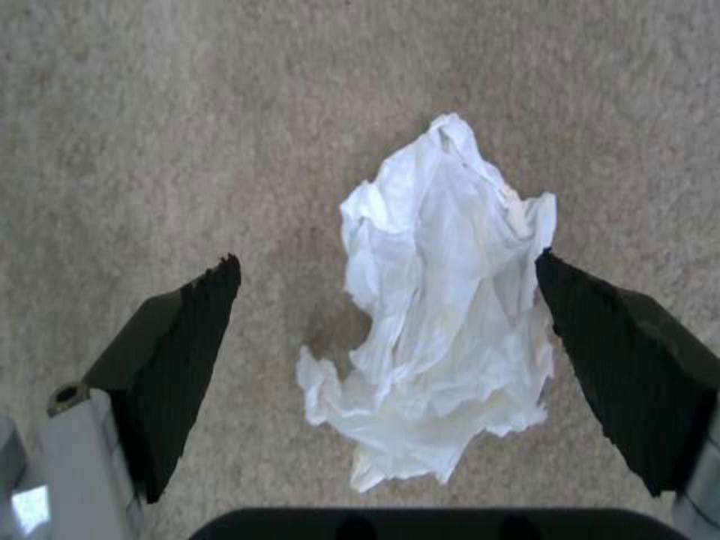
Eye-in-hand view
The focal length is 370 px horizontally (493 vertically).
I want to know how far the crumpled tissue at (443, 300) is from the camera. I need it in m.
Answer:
0.120 m
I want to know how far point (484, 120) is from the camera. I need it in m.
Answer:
0.125 m
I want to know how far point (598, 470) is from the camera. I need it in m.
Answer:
0.127 m
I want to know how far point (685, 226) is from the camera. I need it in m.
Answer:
0.115 m
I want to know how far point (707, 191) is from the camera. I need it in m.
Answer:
0.112 m
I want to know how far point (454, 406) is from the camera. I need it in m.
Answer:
0.117 m
